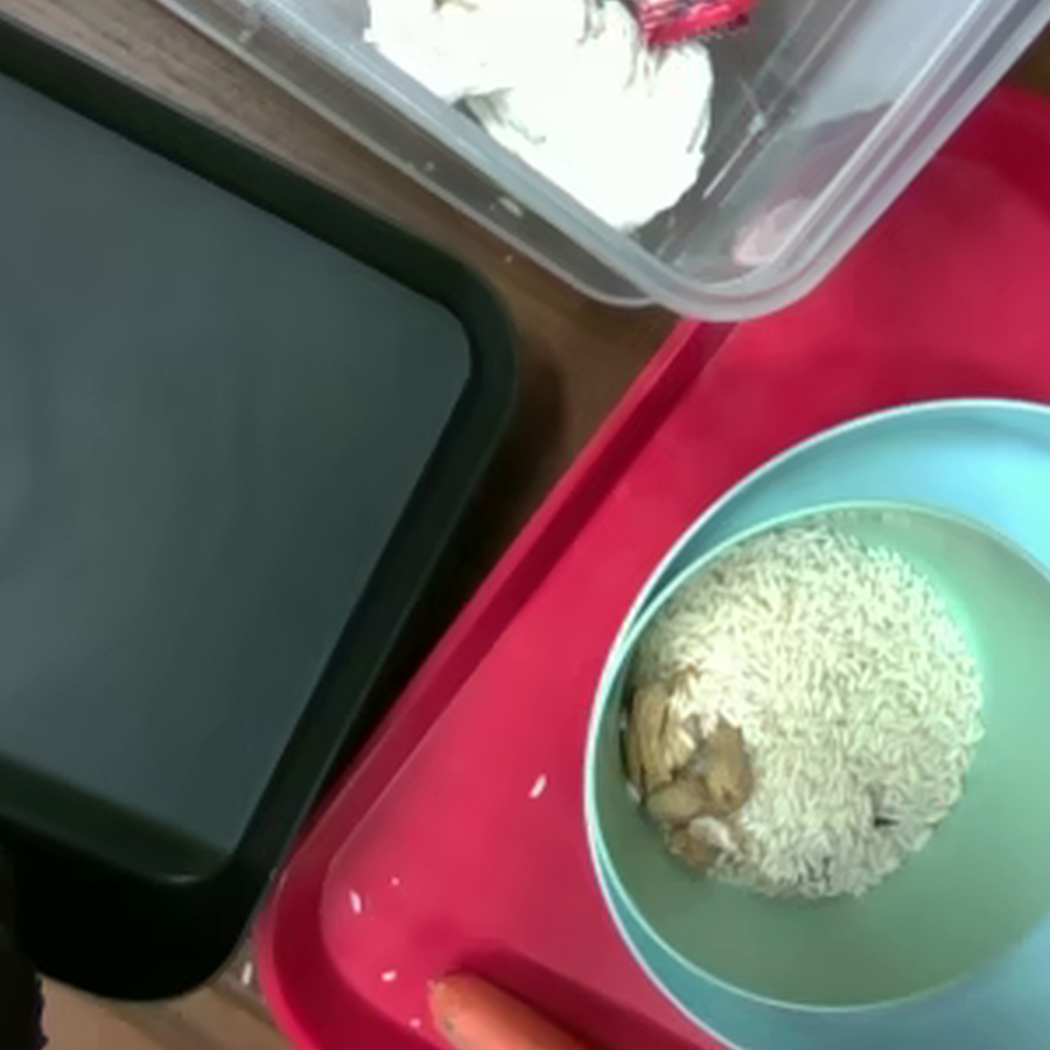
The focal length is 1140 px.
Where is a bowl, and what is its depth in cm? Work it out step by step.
Location: (841, 950)
Edges: (850, 505), (850, 1006)
Apparent size = 1006 - 505 = 501 px
True size ≈ 12.2 cm
Distance = focal length × true size / apparent size = 1140 × 12.2 / 501 = 27.8 cm
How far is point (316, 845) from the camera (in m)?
0.287
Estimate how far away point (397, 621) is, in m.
0.278
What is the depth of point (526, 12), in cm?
22.6
